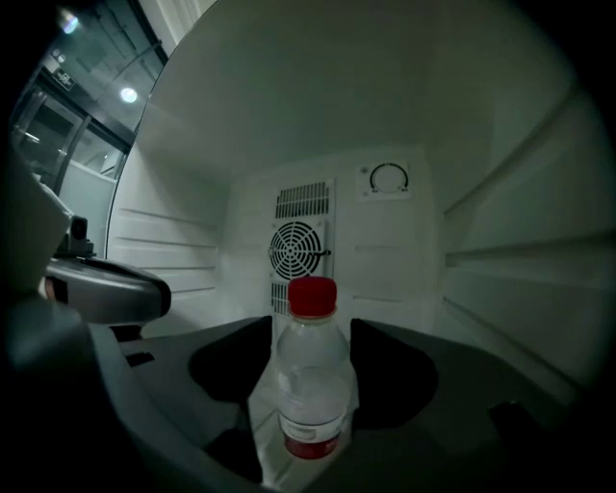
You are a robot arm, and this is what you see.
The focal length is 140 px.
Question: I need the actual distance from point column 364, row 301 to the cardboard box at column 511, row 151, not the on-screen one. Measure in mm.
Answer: Not in view.

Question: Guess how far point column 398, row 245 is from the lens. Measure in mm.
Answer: 171

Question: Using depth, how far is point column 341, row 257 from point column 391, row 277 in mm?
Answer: 72

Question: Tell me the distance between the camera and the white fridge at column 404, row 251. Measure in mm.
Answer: 167

